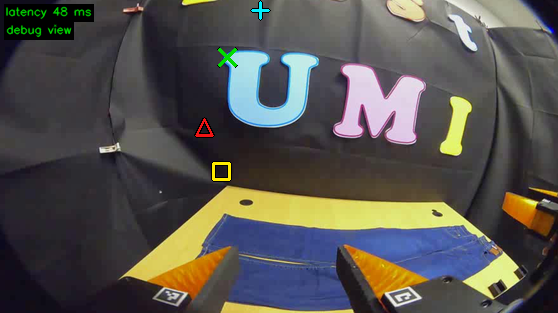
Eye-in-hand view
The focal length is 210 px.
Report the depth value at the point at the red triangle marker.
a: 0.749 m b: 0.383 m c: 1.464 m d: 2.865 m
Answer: a
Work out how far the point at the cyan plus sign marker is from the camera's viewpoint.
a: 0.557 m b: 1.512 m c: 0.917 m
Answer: a
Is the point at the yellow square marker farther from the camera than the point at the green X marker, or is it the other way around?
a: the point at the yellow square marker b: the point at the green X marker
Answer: a
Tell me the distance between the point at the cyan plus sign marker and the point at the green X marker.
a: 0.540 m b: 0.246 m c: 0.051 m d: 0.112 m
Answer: b
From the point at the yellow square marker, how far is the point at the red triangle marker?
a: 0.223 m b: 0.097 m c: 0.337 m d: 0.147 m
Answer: a
